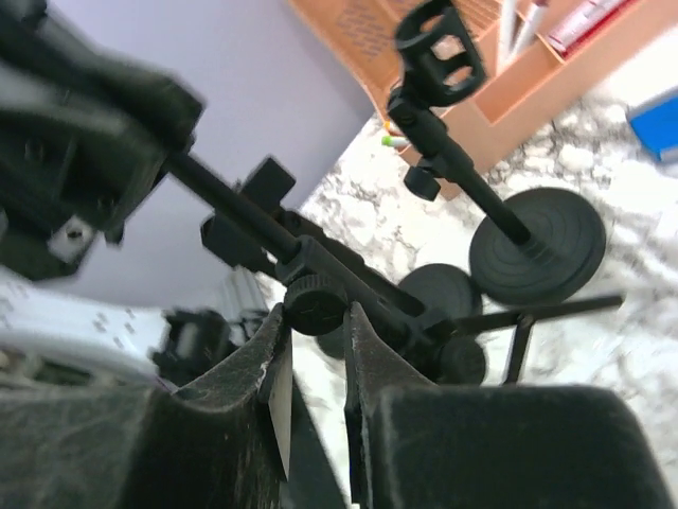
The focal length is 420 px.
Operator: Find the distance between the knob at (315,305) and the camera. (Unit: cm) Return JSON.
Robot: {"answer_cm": 13.9}
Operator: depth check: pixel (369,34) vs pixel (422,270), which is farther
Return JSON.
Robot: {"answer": "pixel (369,34)"}
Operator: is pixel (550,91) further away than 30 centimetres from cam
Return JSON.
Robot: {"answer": true}
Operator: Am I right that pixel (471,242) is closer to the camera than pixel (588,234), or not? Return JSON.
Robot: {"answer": false}
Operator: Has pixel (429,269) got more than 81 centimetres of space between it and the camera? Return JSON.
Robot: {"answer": false}
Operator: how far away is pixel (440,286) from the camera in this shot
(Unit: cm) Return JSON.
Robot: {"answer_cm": 39.0}
